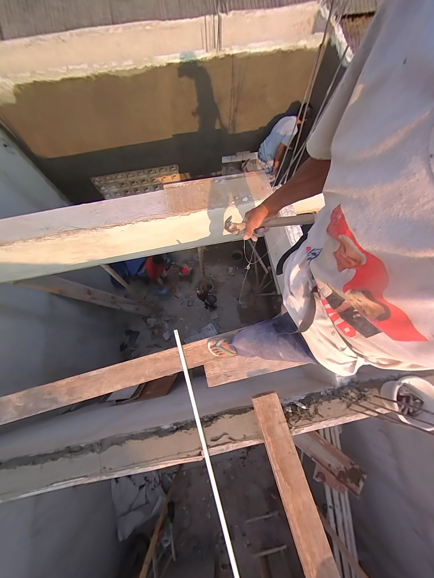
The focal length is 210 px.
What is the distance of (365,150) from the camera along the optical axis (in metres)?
0.21

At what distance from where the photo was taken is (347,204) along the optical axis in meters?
0.25

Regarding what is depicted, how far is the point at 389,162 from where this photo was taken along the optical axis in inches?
7.23

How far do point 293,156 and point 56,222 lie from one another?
1.90m

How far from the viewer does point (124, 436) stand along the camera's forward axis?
1.25 meters

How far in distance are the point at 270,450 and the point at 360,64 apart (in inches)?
56.05

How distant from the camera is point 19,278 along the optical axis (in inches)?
84.37

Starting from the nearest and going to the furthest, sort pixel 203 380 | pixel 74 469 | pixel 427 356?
pixel 427 356
pixel 74 469
pixel 203 380

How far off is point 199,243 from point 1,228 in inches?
63.31

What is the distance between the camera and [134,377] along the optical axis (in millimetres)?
1270

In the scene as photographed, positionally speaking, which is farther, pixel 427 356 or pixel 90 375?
pixel 90 375

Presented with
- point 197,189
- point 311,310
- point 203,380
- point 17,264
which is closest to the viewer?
point 311,310

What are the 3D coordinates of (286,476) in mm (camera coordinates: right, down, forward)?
(346, 936, 1052)

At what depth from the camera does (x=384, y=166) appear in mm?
189

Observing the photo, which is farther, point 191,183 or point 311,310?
point 191,183

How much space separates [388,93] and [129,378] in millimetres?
1463

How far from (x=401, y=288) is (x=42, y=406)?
1707 mm

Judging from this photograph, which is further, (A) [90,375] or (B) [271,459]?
(A) [90,375]

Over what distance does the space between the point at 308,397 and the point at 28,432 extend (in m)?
2.50

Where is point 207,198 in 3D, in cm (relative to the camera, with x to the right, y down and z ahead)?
(-7.8, -74.0, 172.6)

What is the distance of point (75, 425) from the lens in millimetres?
2067

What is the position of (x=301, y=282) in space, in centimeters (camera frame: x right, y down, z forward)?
(18.5, -1.3, 46.4)

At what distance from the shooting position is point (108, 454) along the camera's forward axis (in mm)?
1180
